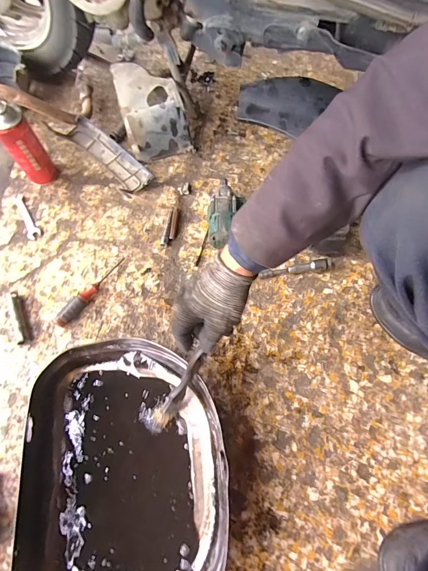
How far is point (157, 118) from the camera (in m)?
0.65
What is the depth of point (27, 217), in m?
0.64
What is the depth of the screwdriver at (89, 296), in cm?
57.5
